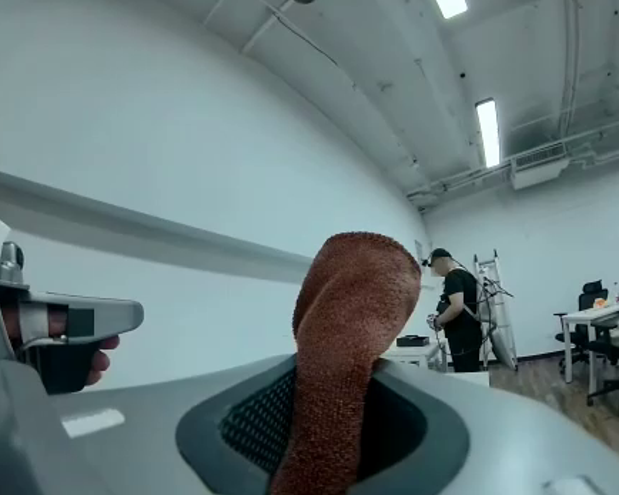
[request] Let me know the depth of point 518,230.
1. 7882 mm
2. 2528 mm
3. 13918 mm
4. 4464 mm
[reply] 2.
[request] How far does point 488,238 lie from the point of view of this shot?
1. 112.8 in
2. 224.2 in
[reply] 1.
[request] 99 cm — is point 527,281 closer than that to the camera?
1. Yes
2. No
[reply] 2.
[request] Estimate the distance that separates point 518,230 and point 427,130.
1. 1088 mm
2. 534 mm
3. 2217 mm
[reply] 3.
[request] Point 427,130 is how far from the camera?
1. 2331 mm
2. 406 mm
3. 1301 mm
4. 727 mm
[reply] 1.
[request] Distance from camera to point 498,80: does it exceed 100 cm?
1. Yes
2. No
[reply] 1.
